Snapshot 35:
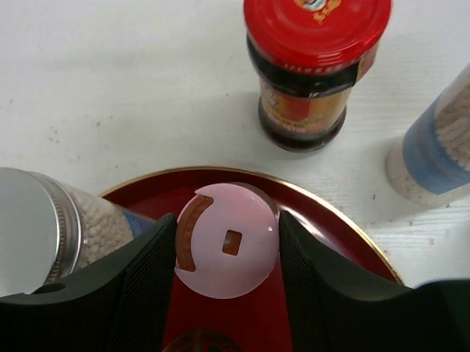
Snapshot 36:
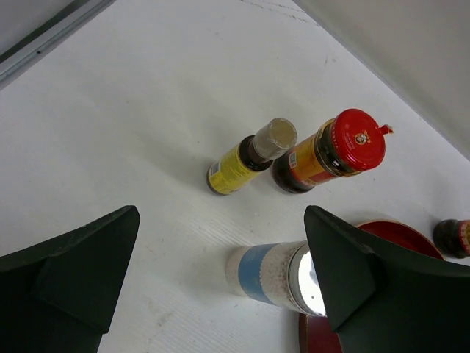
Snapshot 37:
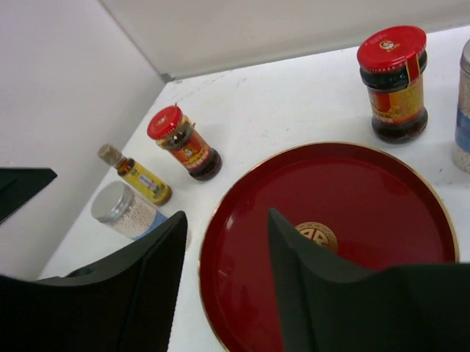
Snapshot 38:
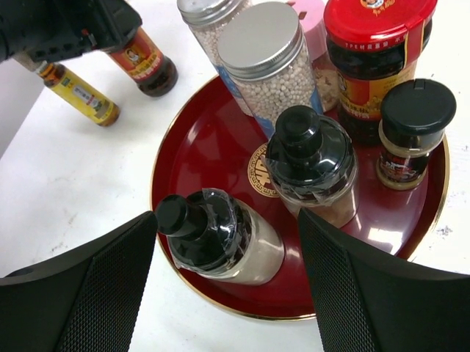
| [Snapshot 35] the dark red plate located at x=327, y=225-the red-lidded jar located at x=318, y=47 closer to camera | red-lidded jar |
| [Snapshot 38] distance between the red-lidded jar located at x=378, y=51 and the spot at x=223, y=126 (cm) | 22 |
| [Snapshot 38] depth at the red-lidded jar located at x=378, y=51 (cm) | 18 |
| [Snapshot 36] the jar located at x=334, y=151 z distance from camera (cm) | 29 |
